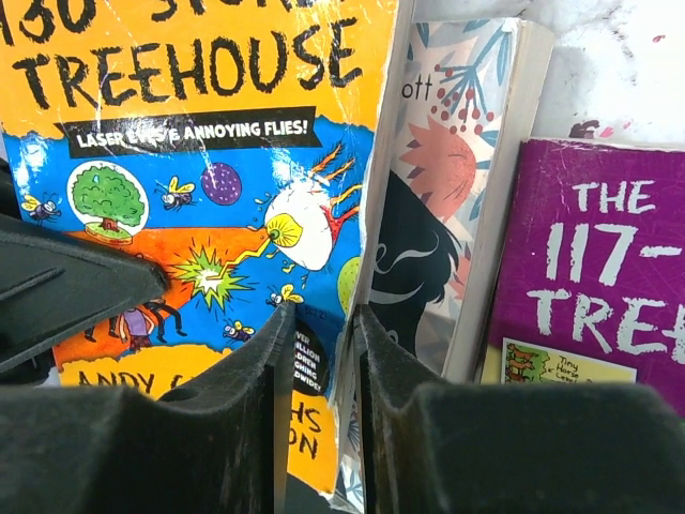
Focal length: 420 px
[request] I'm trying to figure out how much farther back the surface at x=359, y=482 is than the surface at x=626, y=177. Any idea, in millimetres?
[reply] 79
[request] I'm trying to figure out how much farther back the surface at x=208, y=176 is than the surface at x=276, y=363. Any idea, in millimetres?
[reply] 40
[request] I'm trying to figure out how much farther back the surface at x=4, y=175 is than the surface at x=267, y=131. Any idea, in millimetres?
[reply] 32
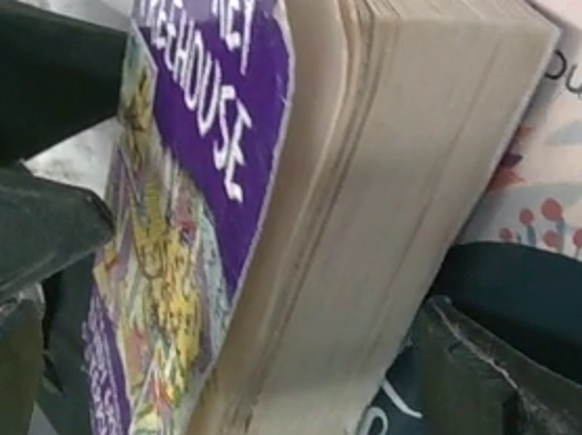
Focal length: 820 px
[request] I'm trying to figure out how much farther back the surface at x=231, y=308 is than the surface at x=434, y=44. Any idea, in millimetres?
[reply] 29
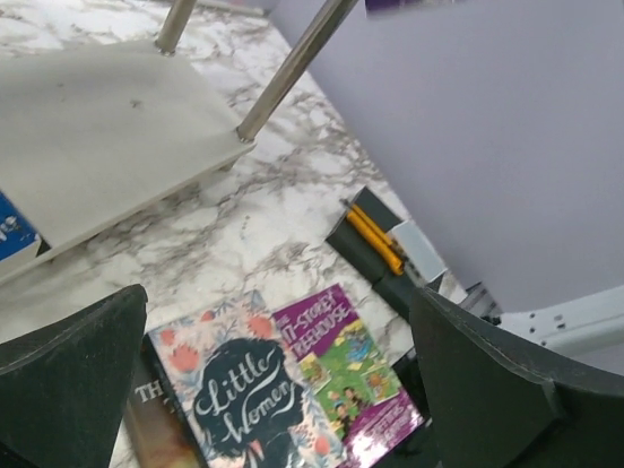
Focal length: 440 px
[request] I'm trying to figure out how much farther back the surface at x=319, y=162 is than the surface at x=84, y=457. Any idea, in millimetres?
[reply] 679
